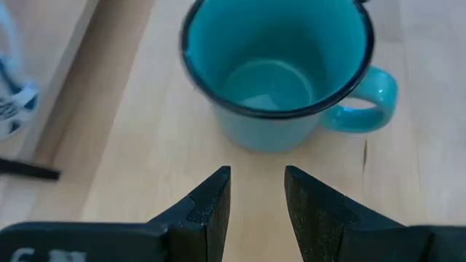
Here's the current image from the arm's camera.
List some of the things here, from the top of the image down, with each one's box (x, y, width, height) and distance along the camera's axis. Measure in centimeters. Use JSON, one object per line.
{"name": "teal enamel mug", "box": [181, 0, 217, 151], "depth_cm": 21.0}
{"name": "white and blue object", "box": [0, 2, 39, 140], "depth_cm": 17.4}
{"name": "black plastic part", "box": [0, 158, 60, 22], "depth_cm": 17.0}

